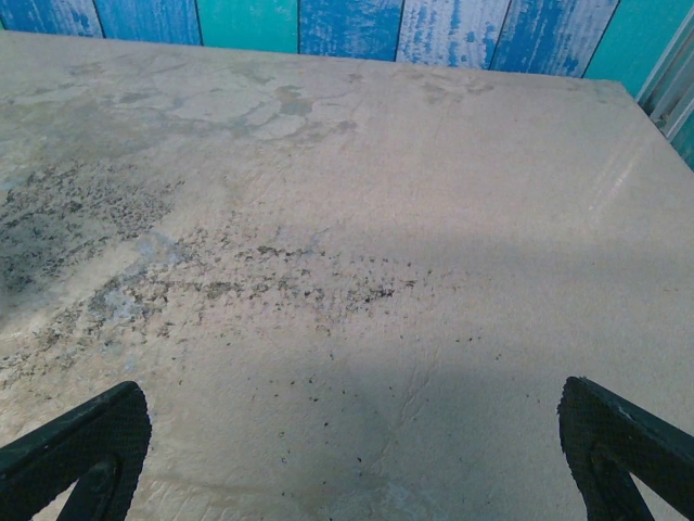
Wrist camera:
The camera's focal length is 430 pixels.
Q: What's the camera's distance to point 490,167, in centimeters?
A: 30.4
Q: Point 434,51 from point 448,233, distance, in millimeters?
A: 245
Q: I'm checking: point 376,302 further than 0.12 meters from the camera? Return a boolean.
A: true
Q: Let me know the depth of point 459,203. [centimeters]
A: 27.5
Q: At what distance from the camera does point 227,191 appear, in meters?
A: 0.267
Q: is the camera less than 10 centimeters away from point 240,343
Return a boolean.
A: false
